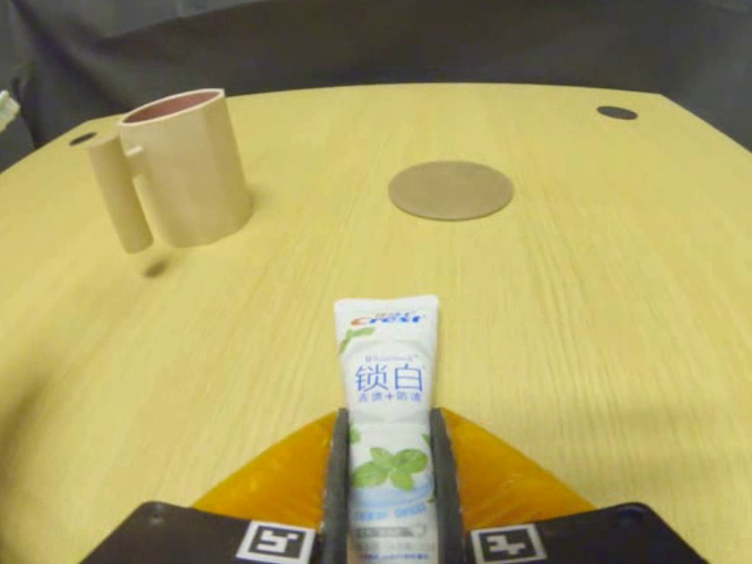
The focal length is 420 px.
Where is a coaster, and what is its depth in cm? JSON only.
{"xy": [440, 189], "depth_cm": 31.1}
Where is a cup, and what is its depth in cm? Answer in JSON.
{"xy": [165, 156], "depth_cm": 22.0}
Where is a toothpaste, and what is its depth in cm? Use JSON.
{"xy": [393, 469], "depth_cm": 10.9}
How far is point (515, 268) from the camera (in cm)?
23.0
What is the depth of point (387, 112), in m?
0.488
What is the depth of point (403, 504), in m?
0.099
